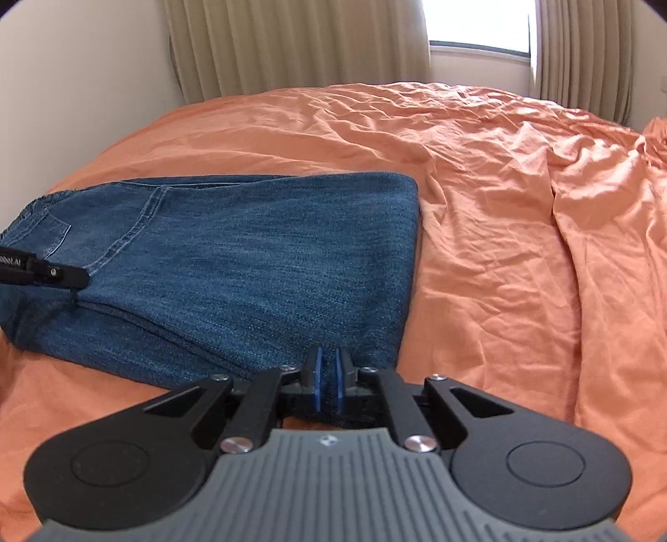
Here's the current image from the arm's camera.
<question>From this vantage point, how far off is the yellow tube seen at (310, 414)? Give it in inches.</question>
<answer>This image doesn't seem to have a yellow tube in it.</answer>
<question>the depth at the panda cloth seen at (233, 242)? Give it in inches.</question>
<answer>I can't spot any panda cloth.</answer>
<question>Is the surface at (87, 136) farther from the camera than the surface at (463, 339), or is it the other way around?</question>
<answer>the surface at (87, 136)</answer>
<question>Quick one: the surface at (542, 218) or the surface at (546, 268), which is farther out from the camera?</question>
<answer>the surface at (542, 218)</answer>
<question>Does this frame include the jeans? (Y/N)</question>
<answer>Y</answer>
